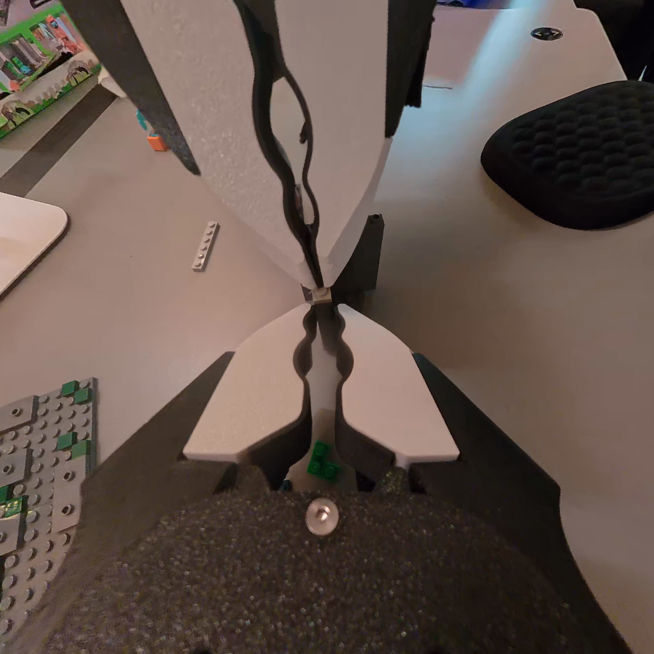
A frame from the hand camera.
The distance separating the pale table at [495, 354] and the black cushion at [580, 152] is roughly 18.2 cm.
A string stretched from the loose grey strip at [205, 246] to the green L-shaped plate at [323, 463] would measure 18.0 cm.
The black cushion at [580, 152] lies at roughly 21.1 cm from the camera.
Of the two, the pale table at [495, 354] and the loose grey strip at [205, 246], the farther is the loose grey strip.
Looking at the green L-shaped plate at [323, 463] and pixel [561, 17], the one further back is pixel [561, 17].
